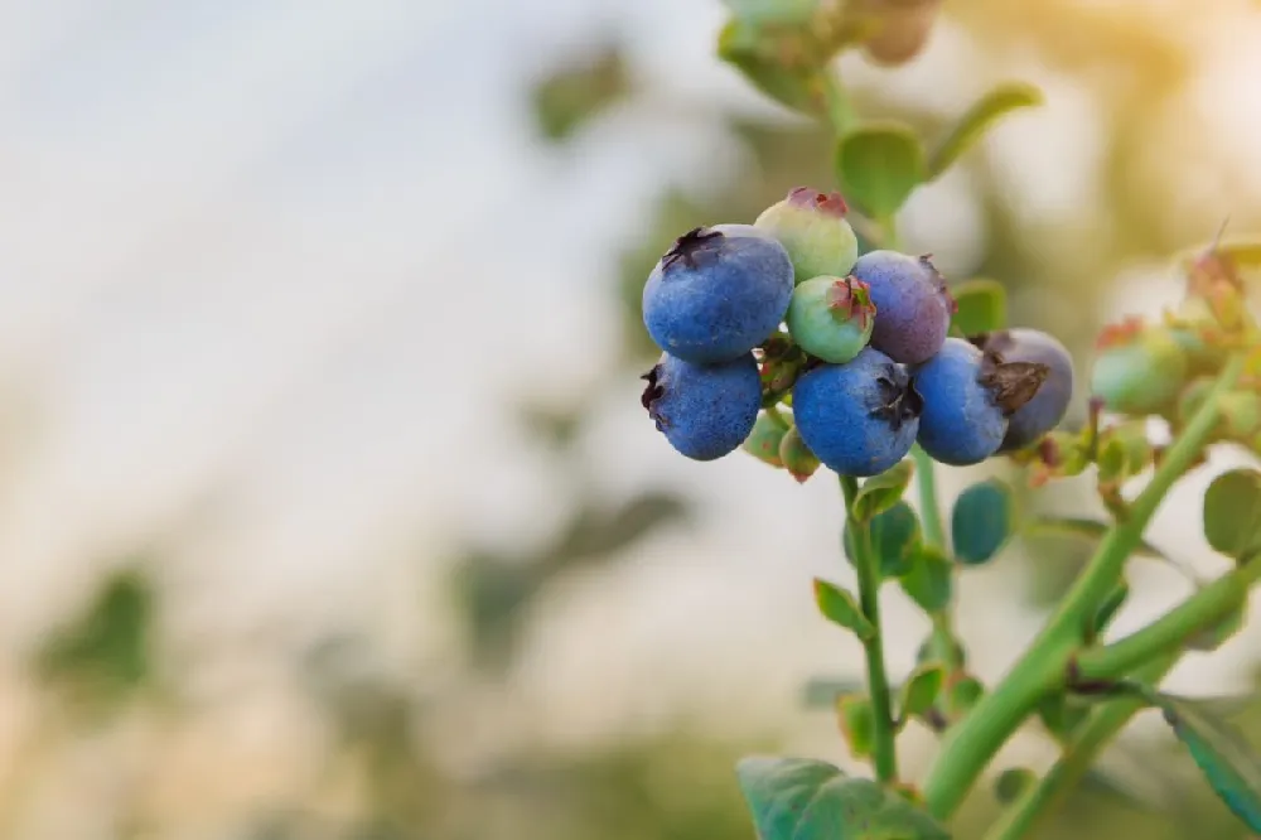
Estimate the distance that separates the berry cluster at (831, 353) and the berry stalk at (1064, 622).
5.4 cm

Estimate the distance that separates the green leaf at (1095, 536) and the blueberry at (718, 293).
9.2 cm

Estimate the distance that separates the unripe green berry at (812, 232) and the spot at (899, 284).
1.0 cm

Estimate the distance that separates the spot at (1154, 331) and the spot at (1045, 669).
4.5 cm

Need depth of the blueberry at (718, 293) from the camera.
18.6 cm

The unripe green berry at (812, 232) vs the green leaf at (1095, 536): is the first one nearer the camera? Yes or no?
yes

